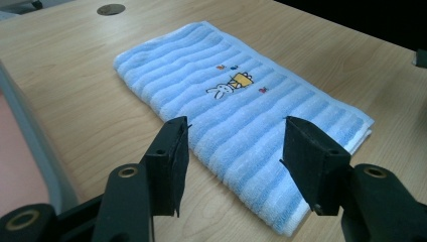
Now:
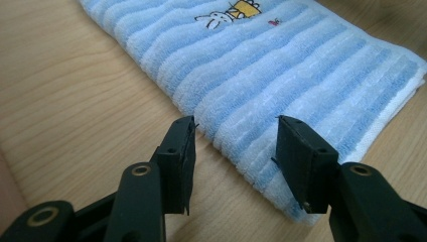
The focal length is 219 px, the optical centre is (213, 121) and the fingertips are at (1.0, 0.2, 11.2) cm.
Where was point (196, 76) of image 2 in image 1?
[210, 135]
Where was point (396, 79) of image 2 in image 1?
[347, 132]
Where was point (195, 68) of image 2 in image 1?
[209, 129]
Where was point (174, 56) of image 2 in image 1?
[194, 122]
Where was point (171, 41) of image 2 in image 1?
[191, 111]
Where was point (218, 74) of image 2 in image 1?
[224, 133]
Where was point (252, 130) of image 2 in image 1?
[248, 172]
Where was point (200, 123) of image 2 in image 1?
[213, 168]
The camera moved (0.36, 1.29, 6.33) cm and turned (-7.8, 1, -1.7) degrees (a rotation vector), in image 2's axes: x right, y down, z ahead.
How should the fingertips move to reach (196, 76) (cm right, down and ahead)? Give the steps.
In image 1: (210, 135)
Lens distortion: small
Corrected for the turn = (210, 135) rotated by (7.8, -1, 1.7) degrees = (206, 105)
Parallax in y = 105 − 76 = 29 px
Pixels from centre = 105 − 121 = -16 px
Depth = (focal length × move down − pixels from centre × move ahead) / parallax = (219 × 1.29 − (-16) × 6.33) / 29 = (282.51 − (-101.28)) / 29 = 383.79 / 29 = 13.2 cm
Right of the camera = (x − centre x) × depth / focal length = (196 − 213) × 13.2 / 219 = -1.0 cm
Down from the camera = (y − centre y) × depth / focal length = (76 − 121) × 13.2 / 219 = -2.7 cm
Offset = (right, down, depth) − fingertips = (-1.0, -2.7, 13.2) − (1.0, 0.2, 11.2) = (-2.0, -2.9, 2.0) cm
If I closed now, would that point be between the fingertips? no
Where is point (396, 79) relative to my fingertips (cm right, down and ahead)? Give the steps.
In image 1: (347, 132)
Lens distortion: small
Corrected for the turn = (347, 132) rotated by (7.8, -1, 1.7) degrees = (342, 106)
Parallax in x = 342 − 396 = -54 px
Pixels from centre = 342 − 213 = 129 px
Depth = (focal length × move right − pixels from centre × move ahead) / parallax = (219 × 0.36 − 129 × 6.33) / (-54) = (78.84 − 816.57) / (-54) = -737.73 / (-54) = 13.7 cm
Right of the camera = (x − centre x) × depth / focal length = (396 − 213) × 13.7 / 219 = 11.4 cm
Down from the camera = (y − centre y) × depth / focal length = (79 − 121) × 13.7 / 219 = -2.6 cm
Offset = (right, down, depth) − fingertips = (11.4, -2.6, 13.7) − (1.0, 0.2, 11.2) = (10.4, -2.8, 2.5) cm
If I closed now, would that point be between the fingertips? no
